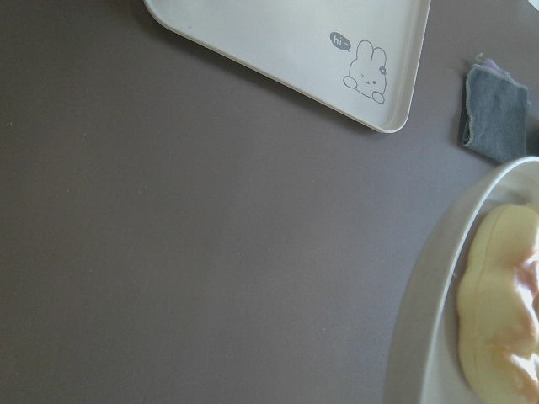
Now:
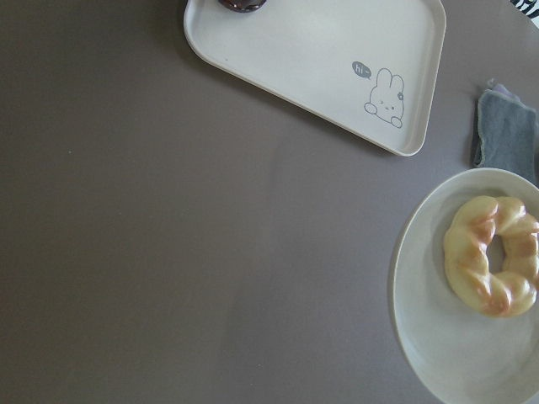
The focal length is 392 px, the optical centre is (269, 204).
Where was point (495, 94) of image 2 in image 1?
[484, 70]
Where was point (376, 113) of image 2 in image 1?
[356, 87]
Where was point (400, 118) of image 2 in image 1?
[382, 93]
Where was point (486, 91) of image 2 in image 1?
[474, 66]
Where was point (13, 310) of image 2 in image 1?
out of view
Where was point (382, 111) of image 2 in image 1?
[363, 85]
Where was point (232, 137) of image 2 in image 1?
[197, 111]
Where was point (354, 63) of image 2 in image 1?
[332, 34]
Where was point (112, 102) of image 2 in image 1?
[61, 70]
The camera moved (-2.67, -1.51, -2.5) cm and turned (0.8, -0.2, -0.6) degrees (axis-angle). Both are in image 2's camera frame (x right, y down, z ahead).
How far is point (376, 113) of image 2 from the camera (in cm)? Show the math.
In image 1: (356, 87)
Lens distortion: small
With the camera's turn undone = (356, 87) rotated by (-0.8, 0.2, 0.6) degrees = (358, 94)
Parallax in y = 94 − 113 = -19 px
Pixels from centre = 94 − 204 = -110 px
Depth = (focal length × move down − pixels from centre × move ahead) / parallax = (392 × (-1.51) − (-110) × (-2.5)) / (-19) = (-591.92 − 275) / (-19) = -866.92 / (-19) = 45.6 cm
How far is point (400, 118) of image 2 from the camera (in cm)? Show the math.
In image 1: (382, 93)
Lens distortion: small
With the camera's turn undone = (382, 93) rotated by (-0.8, 0.2, 0.6) degrees = (384, 100)
Parallax in y = 100 − 118 = -18 px
Pixels from centre = 100 − 204 = -104 px
Depth = (focal length × move down − pixels from centre × move ahead) / parallax = (392 × (-1.51) − (-104) × (-2.5)) / (-18) = (-591.92 − 260) / (-18) = -851.92 / (-18) = 47.3 cm
